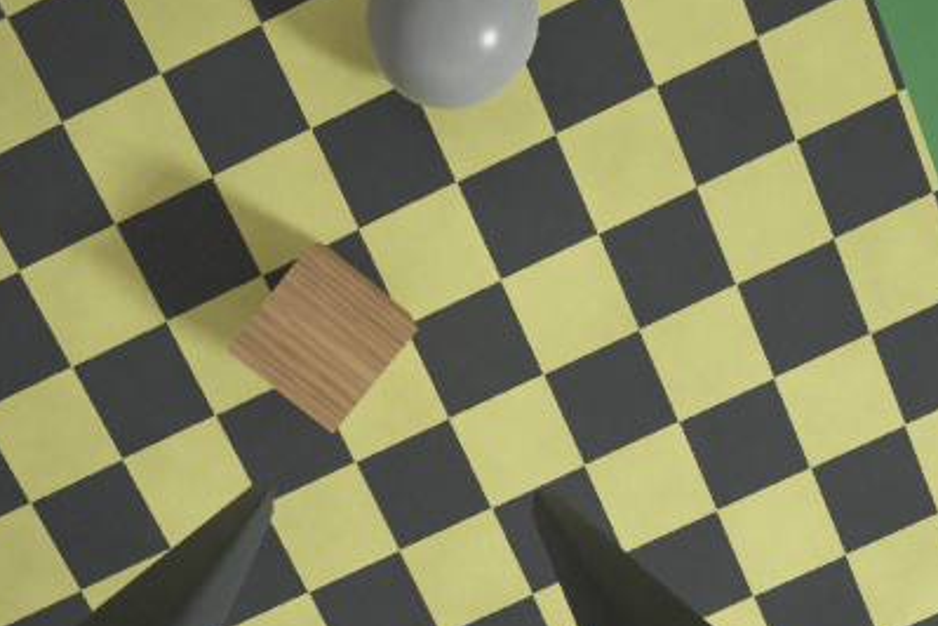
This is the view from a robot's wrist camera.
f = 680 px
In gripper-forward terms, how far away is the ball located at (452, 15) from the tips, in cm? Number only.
8.8

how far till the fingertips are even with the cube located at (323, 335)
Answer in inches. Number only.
4.0

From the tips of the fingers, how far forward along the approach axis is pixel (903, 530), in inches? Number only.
6.6

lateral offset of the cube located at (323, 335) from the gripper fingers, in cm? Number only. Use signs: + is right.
-3.1

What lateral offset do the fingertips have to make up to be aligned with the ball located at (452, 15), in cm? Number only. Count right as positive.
1.6

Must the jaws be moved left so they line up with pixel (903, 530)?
Nope.

